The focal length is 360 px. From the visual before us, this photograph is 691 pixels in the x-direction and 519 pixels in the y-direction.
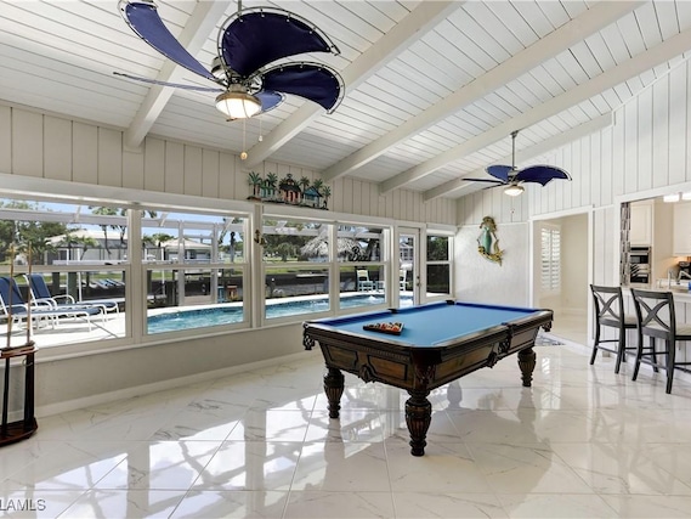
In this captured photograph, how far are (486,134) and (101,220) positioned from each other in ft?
15.0

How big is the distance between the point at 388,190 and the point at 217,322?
132 inches

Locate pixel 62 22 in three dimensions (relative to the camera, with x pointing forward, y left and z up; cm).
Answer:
(237, 185, 155)

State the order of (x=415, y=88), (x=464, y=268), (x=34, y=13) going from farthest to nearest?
(x=464, y=268) > (x=415, y=88) > (x=34, y=13)

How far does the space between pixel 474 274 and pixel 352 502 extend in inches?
238

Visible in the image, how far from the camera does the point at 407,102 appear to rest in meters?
3.83

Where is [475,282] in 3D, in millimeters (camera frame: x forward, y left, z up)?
(7370, -2685, -474)

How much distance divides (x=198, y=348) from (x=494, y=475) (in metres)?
3.17

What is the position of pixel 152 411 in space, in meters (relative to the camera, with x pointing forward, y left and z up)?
(3.26, 1.74, -1.37)

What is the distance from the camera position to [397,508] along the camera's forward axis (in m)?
2.00

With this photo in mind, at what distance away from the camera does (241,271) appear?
14.6 ft

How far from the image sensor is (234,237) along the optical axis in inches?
174

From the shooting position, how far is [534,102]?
13.6ft

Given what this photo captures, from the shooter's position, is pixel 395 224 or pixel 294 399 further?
pixel 395 224

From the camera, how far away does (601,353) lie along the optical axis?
499cm

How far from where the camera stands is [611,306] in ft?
16.0

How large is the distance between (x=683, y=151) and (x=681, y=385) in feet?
8.35

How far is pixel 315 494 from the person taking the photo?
7.00 feet

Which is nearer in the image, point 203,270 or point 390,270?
point 203,270

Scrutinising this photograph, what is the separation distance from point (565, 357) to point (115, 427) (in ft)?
17.2

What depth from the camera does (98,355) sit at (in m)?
3.44

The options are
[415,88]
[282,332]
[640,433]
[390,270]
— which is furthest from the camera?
[390,270]

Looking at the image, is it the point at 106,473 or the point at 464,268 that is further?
the point at 464,268
